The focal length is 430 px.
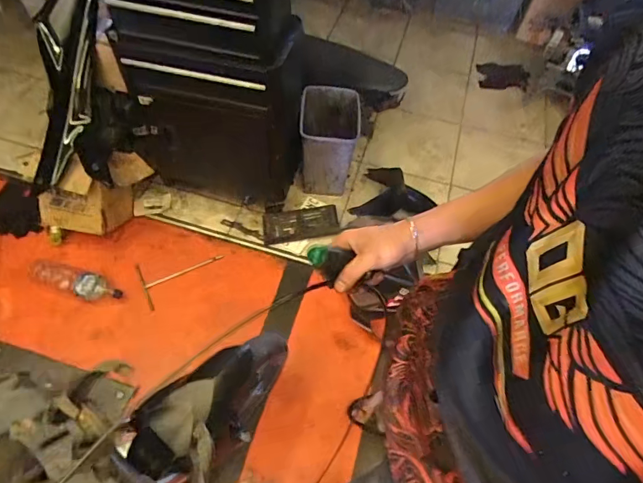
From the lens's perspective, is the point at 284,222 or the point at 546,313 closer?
the point at 546,313

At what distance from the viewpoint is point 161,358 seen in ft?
4.88

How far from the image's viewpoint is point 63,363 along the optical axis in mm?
1468

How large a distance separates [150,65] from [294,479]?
1.29m

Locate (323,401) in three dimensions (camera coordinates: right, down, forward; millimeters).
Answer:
(6, 531, 1411)

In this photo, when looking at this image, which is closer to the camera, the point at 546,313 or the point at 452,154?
the point at 546,313

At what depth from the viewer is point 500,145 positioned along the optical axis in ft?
7.00

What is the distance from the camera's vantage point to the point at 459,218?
53.5cm

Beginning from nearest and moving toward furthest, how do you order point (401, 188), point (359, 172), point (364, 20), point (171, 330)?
1. point (171, 330)
2. point (401, 188)
3. point (359, 172)
4. point (364, 20)

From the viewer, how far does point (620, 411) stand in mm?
203

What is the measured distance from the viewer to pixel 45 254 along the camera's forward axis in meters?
1.58

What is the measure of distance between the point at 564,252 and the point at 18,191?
2.12 metres

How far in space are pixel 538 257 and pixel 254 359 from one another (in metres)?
0.83

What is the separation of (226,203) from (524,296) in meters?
1.59

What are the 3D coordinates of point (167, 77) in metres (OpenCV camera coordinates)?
(-0.475, -0.506, 1.310)

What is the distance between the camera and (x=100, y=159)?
1544mm

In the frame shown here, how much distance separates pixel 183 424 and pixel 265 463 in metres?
0.51

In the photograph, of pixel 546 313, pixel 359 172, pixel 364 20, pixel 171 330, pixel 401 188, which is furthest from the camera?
pixel 364 20

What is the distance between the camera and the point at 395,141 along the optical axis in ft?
6.74

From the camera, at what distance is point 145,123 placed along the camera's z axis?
1524 mm

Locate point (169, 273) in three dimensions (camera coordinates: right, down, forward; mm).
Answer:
(-571, 118, 1597)

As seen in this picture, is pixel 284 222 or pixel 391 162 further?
pixel 391 162

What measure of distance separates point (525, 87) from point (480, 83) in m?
0.24
